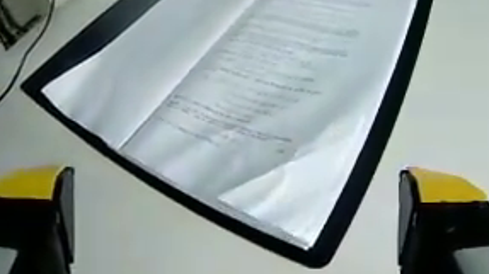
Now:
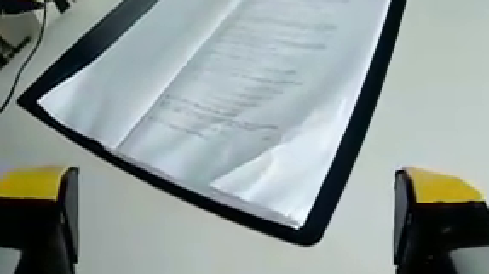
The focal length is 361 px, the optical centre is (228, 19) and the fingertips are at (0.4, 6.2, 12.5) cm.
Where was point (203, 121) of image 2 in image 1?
[214, 126]
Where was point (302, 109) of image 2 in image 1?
[318, 122]
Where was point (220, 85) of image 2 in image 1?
[232, 88]
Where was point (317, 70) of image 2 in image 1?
[336, 79]
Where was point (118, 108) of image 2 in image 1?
[124, 104]
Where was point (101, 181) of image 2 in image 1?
[104, 179]
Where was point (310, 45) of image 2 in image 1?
[330, 51]
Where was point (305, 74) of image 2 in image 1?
[324, 82]
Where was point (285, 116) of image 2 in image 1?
[300, 129]
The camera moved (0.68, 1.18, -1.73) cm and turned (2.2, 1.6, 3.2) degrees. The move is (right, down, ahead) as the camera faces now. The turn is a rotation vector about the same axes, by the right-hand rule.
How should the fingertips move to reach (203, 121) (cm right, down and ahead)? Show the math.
Match in image 1: (214, 126)
Lens distortion: small
With the camera's turn undone = (214, 126) rotated by (-2.2, -1.6, -3.2) degrees = (210, 142)
Shift in y = 142 − 121 = 21 px
Pixels from centre = 142 − 19 = 123 px
Depth = (focal length × move down − pixels from centre × move ahead) ÷ shift = (361 × 1.18 − 123 × (-1.73)) ÷ 21 = (425.98 − (-212.79)) ÷ 21 = 638.77 ÷ 21 = 30.4 cm
Right of the camera ≈ -2.1 cm
Down from the camera ≈ 8.9 cm
From the fingertips = (right, down, depth) − fingertips = (-2.1, 8.9, 30.4) − (0.4, 6.2, 12.5) = (-2.5, 2.7, 17.9) cm
Would the fingertips close on that exact spot? no
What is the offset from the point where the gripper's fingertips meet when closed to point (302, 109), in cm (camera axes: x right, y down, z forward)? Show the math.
Match in image 1: (318, 122)
Lens distortion: too large to triangulate
Depth by eye ≈ 26.6 cm
Right of the camera ≈ 5.7 cm
Down from the camera ≈ 6.9 cm
From the fingertips = (right, down, depth) − fingertips = (5.7, 6.9, 26.6) − (0.4, 6.2, 12.5) = (5.3, 0.7, 14.1) cm
Would the fingertips close on that exact spot? no
